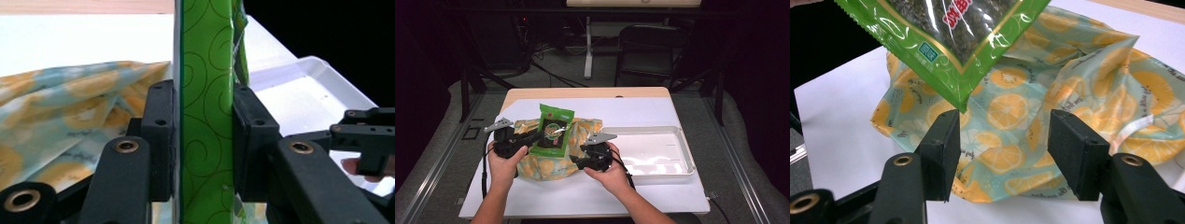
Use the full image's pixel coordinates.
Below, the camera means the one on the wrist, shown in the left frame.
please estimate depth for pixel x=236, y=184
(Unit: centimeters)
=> 8.8 centimetres
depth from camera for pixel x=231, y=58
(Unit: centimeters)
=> 9.1 centimetres
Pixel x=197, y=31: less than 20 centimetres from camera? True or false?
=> True
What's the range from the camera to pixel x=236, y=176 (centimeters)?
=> 8.8 centimetres
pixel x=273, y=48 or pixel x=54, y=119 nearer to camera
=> Pixel x=54, y=119
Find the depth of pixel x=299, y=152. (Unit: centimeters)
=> 7.5 centimetres
